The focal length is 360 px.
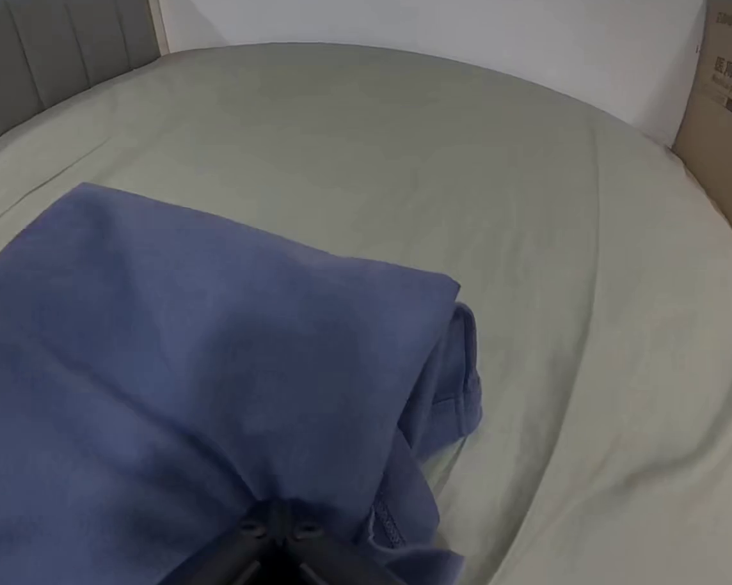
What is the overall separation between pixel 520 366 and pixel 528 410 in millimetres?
22

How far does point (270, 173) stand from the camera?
25.9 cm

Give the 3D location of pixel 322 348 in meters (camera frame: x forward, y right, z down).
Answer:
(0.122, -0.014, 0.019)

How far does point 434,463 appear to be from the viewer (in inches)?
4.81

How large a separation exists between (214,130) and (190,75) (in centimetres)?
37.6

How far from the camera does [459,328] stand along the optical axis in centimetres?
13.5

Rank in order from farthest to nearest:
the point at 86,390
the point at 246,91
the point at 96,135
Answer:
the point at 246,91, the point at 96,135, the point at 86,390

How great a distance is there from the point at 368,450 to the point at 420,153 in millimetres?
267

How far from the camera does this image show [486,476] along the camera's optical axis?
0.120 meters

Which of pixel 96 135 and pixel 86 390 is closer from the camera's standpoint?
pixel 86 390

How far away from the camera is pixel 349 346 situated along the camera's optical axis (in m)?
0.122

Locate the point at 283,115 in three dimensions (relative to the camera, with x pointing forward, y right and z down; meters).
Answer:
(0.360, -0.078, -0.193)

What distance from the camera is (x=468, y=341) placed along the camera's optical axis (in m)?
0.136

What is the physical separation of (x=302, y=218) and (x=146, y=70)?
33.69 inches

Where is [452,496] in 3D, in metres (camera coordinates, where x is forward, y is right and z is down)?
(0.113, 0.034, 0.069)

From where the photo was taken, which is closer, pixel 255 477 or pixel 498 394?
pixel 255 477

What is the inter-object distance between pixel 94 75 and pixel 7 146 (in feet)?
1.478

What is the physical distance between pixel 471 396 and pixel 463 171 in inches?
8.41

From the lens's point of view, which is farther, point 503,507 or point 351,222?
point 351,222

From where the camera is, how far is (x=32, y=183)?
268mm

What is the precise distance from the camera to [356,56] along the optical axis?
0.683 metres

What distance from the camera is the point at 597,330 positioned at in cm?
18.2

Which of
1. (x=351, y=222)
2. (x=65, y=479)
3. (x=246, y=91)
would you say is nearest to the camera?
(x=65, y=479)
